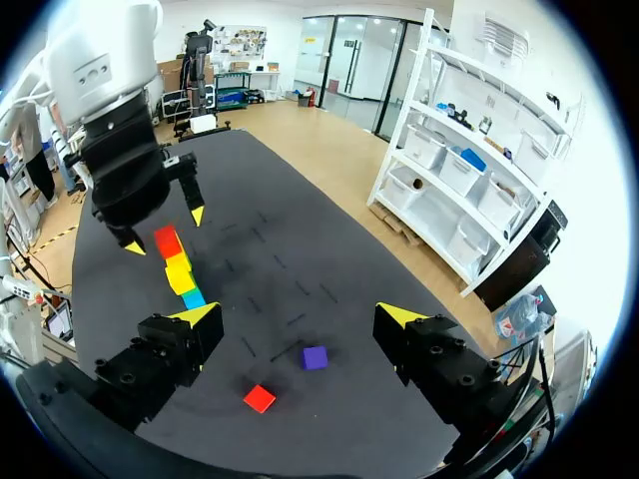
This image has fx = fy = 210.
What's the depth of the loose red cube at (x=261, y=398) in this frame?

Approximately 7.9 in.

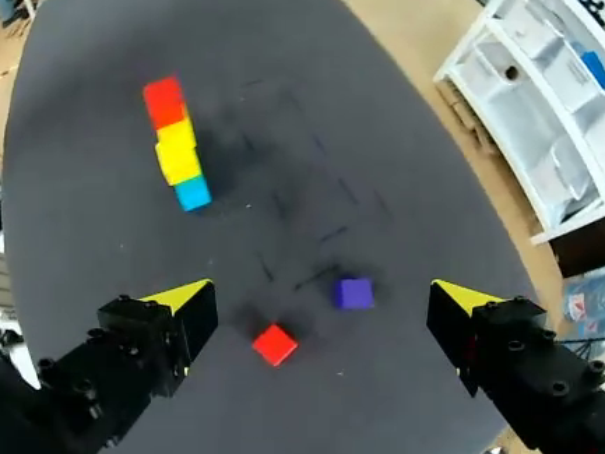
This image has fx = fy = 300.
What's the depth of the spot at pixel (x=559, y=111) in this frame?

Approximately 33.4 in.

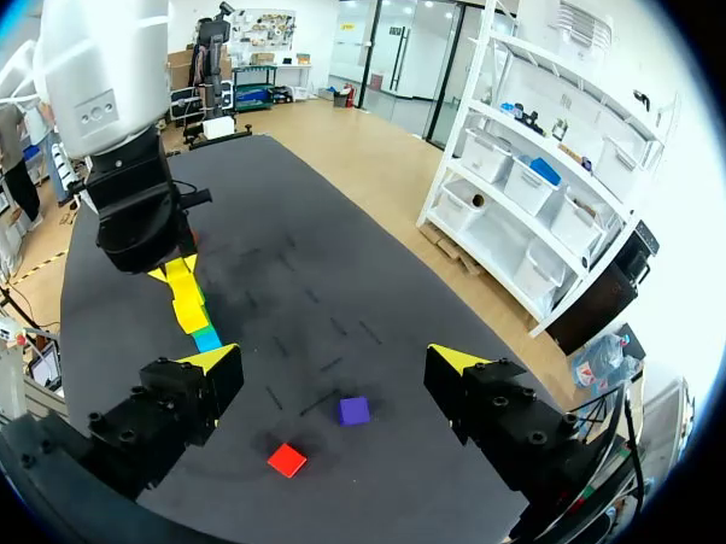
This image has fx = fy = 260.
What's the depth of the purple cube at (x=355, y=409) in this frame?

Approximately 10.2 in.

